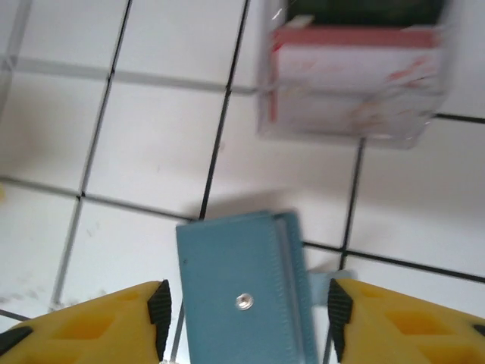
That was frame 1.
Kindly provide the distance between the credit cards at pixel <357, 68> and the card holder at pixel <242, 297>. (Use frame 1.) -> 14.7 cm
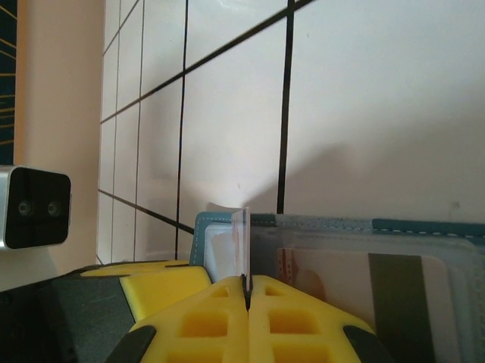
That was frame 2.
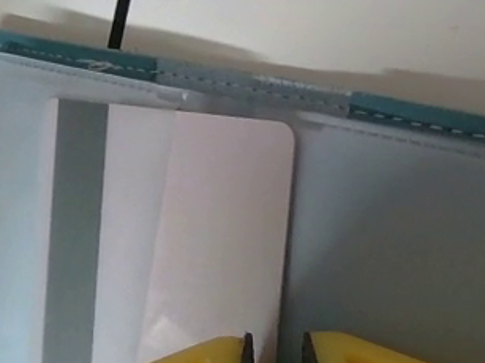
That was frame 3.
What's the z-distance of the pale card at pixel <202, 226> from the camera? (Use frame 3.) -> 10.6 cm
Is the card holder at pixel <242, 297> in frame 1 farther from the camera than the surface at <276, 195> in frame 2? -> yes
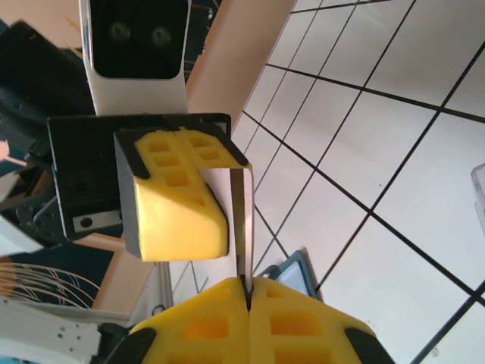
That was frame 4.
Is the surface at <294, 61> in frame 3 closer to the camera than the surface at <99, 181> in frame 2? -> yes
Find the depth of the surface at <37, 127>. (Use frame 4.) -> 19.9 cm
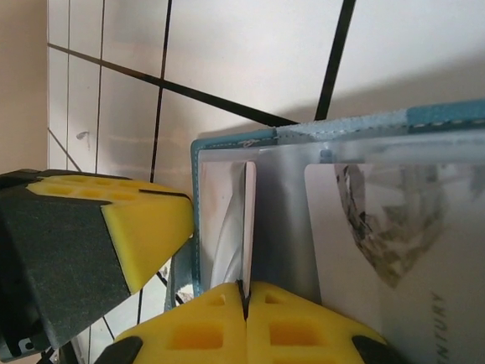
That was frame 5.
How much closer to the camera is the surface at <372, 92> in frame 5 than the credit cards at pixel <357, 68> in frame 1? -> 8.4 cm
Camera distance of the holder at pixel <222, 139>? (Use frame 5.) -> 12.7 cm
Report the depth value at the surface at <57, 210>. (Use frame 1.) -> 23.5 cm
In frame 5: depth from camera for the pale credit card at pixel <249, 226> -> 8.3 cm
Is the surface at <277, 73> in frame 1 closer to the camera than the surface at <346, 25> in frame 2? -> no
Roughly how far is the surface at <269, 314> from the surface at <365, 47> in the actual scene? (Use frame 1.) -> 15.9 cm
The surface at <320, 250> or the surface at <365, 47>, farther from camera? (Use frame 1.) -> the surface at <320, 250>
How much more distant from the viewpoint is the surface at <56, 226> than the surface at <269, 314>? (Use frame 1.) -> 5.8 cm
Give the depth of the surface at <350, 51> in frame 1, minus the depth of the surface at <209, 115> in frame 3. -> 5.5 cm
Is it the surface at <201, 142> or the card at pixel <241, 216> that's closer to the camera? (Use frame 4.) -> the card at pixel <241, 216>
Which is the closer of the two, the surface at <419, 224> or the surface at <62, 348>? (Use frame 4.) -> the surface at <419, 224>
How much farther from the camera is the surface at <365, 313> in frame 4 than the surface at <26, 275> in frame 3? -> 10.8 cm
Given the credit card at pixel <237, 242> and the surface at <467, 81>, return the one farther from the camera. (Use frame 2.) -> the credit card at pixel <237, 242>
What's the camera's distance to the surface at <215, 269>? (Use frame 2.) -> 14.3 cm
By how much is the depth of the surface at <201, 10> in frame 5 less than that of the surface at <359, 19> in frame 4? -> 23.3 cm
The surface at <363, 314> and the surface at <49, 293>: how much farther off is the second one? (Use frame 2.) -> 5.2 cm
